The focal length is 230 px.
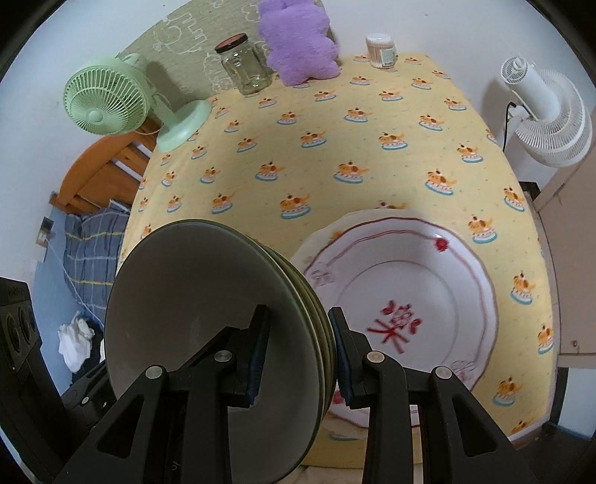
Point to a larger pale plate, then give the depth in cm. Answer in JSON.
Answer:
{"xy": [324, 238], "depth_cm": 21.2}

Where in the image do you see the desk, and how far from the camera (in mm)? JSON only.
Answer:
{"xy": [373, 134], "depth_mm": 282}

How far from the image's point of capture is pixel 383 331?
18.5 centimetres

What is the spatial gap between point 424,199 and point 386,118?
15.1 centimetres

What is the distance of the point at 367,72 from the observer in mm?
333

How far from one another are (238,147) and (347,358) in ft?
1.24

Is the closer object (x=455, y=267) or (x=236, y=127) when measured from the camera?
(x=455, y=267)

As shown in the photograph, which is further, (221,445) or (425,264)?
(425,264)

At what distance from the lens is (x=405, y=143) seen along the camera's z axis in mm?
262

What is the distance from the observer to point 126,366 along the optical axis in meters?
0.10

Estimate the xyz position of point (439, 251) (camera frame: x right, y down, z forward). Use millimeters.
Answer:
(122, -3, 169)

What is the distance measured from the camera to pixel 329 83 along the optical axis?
13.74 inches

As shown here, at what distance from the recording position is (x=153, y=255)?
109mm

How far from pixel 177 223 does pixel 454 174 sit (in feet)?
0.99

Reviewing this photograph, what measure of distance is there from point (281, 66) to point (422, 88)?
0.882 feet

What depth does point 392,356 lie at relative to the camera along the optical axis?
0.17m

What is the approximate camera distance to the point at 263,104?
0.38 meters

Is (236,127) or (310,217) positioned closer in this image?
(310,217)

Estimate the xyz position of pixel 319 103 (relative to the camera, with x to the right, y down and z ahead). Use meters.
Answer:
(0.041, -0.264, 0.335)
